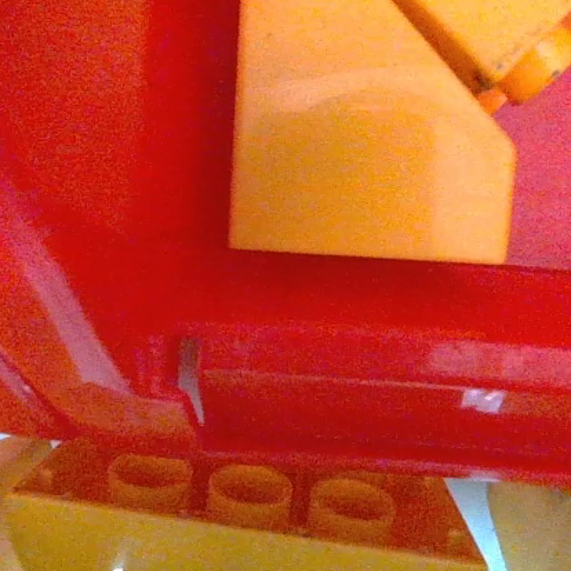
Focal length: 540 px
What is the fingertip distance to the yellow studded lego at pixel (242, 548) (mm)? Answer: 27 mm
